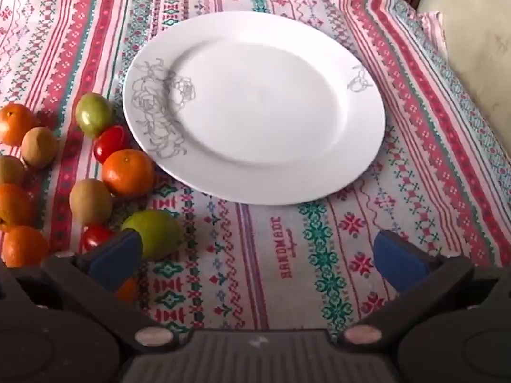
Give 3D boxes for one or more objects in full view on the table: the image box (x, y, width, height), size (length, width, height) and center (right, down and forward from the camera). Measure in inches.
- green fruit: [75, 93, 38, 45], [1.1, 1.0, 0.9], [-4.5, -1.9, 9.1] in

